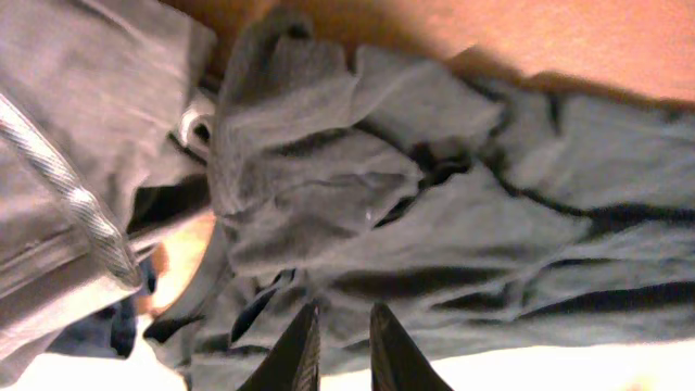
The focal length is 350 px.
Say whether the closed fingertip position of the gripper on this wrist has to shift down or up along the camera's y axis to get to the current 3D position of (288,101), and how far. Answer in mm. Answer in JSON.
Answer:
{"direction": "up", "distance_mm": 75}

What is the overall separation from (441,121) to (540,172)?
0.262 ft

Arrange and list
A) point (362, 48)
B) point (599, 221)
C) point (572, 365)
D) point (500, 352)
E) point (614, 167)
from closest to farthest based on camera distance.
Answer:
point (362, 48), point (614, 167), point (599, 221), point (500, 352), point (572, 365)

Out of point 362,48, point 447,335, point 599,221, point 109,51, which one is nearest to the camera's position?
point 109,51

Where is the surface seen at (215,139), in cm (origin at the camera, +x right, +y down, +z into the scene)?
(-5.8, -2.5, 15.4)

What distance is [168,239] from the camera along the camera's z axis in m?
0.206

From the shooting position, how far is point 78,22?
11.3 centimetres

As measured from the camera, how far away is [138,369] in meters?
0.260

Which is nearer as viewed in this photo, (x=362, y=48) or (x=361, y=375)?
(x=362, y=48)

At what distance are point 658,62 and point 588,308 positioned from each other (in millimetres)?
199

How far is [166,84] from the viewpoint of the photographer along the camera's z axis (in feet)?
0.433

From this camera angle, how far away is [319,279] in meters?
0.237

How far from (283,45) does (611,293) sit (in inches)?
12.80

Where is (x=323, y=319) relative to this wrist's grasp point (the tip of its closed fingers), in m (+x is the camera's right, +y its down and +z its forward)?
(-0.018, 0.055, 0.157)

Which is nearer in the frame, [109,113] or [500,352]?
[109,113]

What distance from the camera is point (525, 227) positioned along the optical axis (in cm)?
23.9

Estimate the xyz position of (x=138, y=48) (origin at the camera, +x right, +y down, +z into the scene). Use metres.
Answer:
(-0.074, -0.052, 0.123)

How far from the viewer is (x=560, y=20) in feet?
0.569

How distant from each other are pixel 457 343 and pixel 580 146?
7.34 inches

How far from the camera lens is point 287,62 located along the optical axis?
0.151 metres

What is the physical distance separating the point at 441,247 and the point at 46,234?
208mm

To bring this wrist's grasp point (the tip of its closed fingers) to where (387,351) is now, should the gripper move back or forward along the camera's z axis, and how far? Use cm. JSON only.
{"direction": "back", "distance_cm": 2.8}

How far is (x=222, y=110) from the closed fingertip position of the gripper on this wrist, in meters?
0.102

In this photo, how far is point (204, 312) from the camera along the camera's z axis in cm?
23.5

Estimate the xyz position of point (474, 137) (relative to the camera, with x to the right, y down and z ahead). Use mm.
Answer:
(71, -34, 201)

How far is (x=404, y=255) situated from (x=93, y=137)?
183mm
